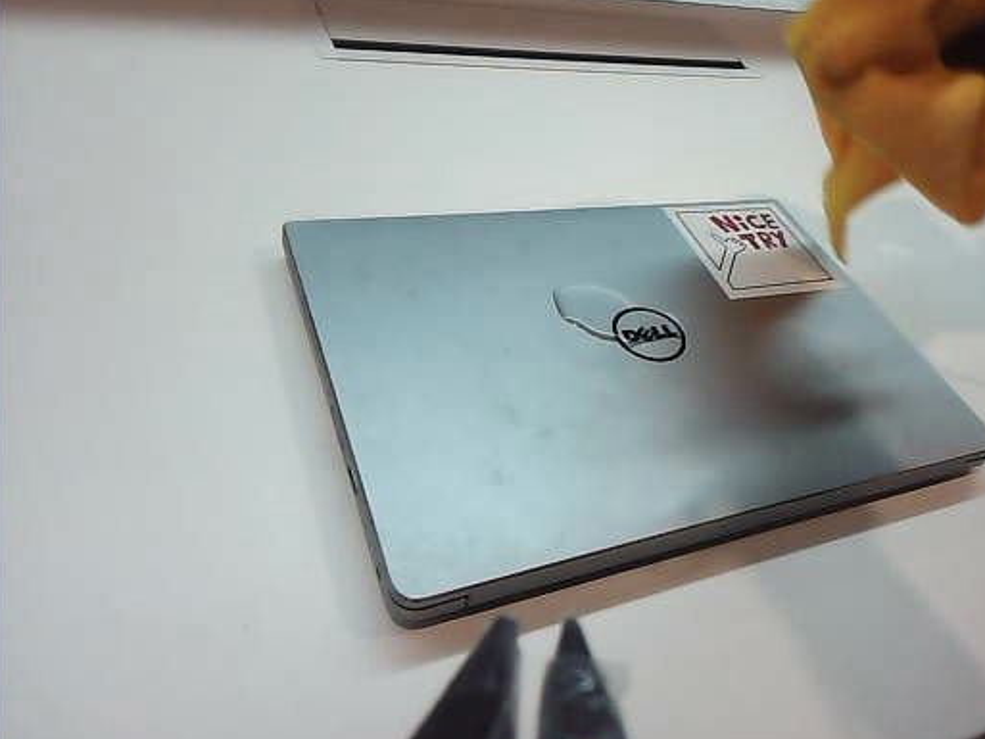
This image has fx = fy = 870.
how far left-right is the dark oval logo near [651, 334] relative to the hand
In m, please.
right by 0.021 meters
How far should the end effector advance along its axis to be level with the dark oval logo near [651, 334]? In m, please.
0.324 meters
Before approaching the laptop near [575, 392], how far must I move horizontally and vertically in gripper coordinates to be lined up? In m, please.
left by 0.016 meters; down by 0.155 meters
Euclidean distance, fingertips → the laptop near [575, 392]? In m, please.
0.313 meters
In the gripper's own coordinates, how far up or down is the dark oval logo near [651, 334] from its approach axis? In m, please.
down by 0.154 meters
